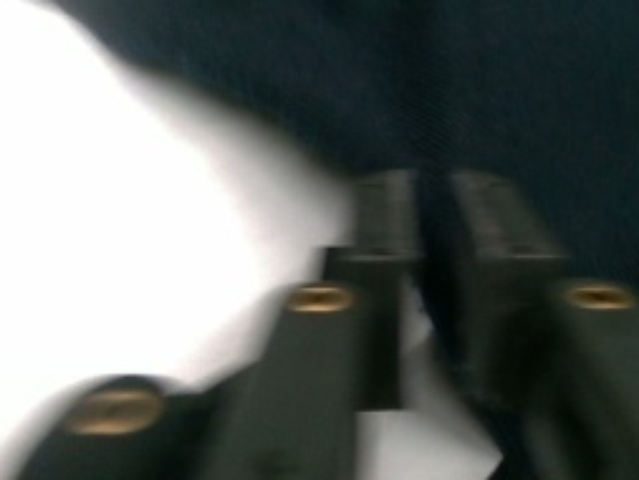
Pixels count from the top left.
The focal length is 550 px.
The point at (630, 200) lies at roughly 15.1 cm from the camera.
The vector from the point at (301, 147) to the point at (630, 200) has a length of 9.8 cm.
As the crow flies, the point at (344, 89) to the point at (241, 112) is 3.2 cm.
